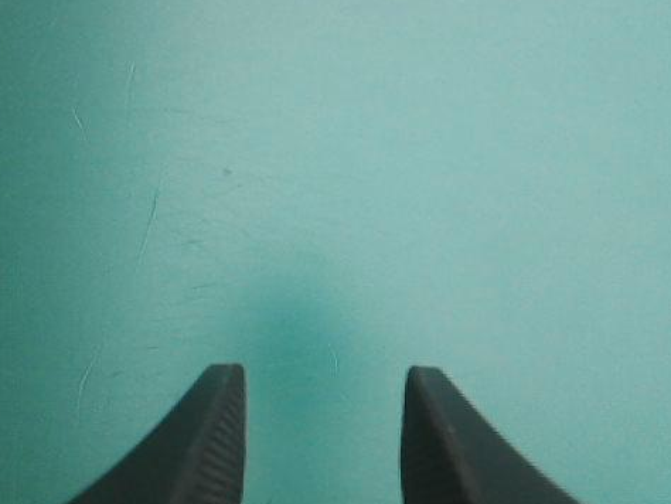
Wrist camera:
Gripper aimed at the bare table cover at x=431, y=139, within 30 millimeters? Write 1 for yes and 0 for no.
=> 0
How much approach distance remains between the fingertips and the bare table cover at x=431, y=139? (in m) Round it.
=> Approx. 0.23 meters
